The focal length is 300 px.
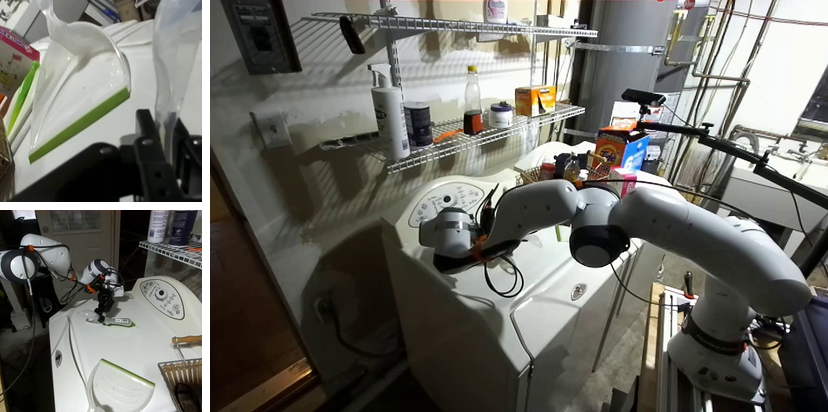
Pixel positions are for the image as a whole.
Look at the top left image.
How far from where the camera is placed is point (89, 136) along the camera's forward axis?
0.351m

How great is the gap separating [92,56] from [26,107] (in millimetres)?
177

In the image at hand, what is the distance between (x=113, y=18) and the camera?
2.529 metres

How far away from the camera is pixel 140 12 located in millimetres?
2313

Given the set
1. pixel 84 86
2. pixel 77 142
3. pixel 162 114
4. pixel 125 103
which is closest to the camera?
pixel 162 114

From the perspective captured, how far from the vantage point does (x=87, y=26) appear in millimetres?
441

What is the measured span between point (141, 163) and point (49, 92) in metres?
0.419

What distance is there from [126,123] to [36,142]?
0.193 meters

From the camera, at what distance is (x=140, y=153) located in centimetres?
12.0

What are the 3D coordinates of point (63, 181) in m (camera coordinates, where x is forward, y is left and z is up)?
(0.101, 0.013, -0.027)

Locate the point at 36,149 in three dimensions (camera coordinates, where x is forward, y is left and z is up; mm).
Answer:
(431, 94, -70)

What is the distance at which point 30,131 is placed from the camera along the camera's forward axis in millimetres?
500

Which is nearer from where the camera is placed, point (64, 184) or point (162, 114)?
point (64, 184)

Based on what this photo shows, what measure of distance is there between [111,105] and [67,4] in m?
1.866

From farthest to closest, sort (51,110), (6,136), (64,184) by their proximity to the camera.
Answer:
(6,136), (51,110), (64,184)

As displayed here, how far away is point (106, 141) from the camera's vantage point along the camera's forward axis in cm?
31.8

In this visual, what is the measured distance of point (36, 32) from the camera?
6.247 feet

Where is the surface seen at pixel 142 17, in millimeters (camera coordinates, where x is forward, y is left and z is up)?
(2353, -331, 664)

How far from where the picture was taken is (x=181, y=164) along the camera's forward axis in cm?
13.6

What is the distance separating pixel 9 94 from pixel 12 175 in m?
0.293

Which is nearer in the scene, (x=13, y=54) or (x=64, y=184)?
(x=64, y=184)

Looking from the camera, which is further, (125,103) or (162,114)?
(125,103)

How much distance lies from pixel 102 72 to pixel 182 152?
0.944 ft
